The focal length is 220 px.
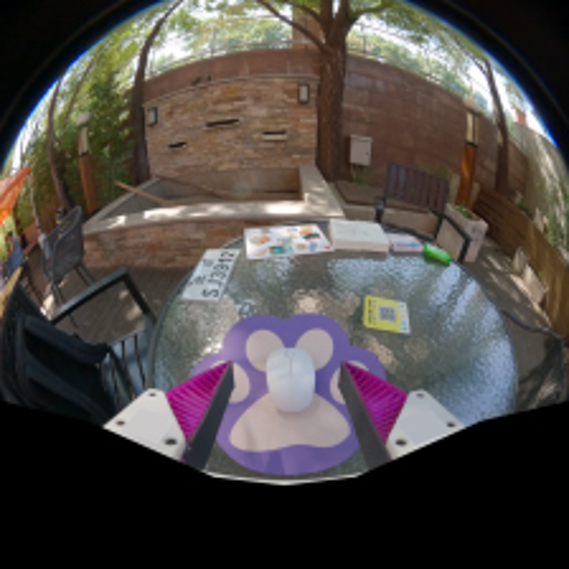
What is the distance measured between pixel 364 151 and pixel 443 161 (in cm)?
165.4

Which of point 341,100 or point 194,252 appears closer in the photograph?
point 194,252

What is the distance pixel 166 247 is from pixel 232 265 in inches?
54.75

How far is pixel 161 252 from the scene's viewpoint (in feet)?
5.268

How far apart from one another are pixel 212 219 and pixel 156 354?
126.0cm

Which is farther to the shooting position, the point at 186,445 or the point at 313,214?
the point at 313,214

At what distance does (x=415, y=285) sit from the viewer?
0.439 metres

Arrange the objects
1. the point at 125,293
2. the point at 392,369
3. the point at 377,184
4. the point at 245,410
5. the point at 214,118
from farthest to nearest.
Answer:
the point at 377,184, the point at 214,118, the point at 125,293, the point at 392,369, the point at 245,410

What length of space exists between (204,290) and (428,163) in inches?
160.04

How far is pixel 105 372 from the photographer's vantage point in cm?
52.7

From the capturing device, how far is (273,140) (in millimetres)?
2600

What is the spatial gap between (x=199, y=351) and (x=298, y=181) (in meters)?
3.101

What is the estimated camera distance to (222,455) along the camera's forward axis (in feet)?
0.654

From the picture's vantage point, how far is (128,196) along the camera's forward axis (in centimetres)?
217.7

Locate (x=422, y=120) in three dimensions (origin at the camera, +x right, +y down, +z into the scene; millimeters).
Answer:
(2264, -2675, 2277)

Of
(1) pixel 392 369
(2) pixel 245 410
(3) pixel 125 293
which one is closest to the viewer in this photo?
(2) pixel 245 410

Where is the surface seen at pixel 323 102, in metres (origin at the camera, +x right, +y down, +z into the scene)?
(0.505, -2.343, 2.114)

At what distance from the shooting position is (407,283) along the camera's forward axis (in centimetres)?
44.6

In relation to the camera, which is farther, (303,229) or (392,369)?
(303,229)

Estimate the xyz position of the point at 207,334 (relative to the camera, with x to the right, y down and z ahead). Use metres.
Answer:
(-0.128, 0.083, 0.345)

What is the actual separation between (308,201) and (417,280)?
4.079 feet

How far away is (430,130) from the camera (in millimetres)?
2362

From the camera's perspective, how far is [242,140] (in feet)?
8.510
